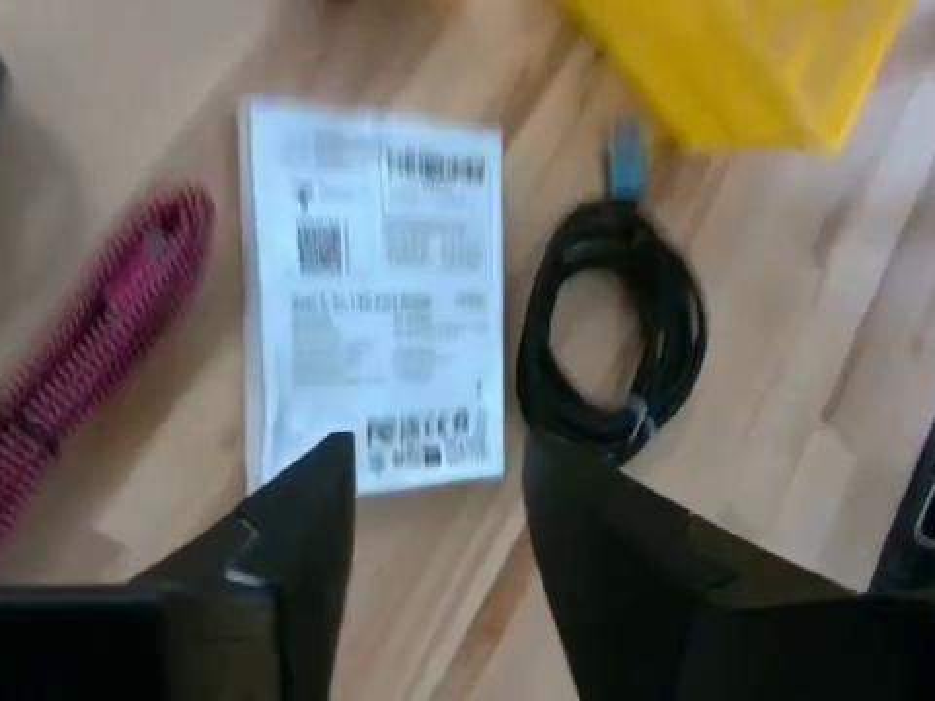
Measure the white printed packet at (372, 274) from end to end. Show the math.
True size: about 12.3 cm
Endpoints: (370, 112), (375, 493)
Apparent size = sqrt((375 - 370)^2 + (493 - 112)^2) = 381 px
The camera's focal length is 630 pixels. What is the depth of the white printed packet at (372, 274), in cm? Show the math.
Depth = focal length * true size / apparent size = 630 * 12.3 / 381 = 20.3 cm
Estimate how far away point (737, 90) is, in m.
0.220
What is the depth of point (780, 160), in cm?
30.4
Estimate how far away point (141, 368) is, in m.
0.179
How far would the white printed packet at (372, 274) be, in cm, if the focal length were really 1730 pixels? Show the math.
Depth = focal length * true size / apparent size = 1730 * 12.3 / 381 = 55.9 cm
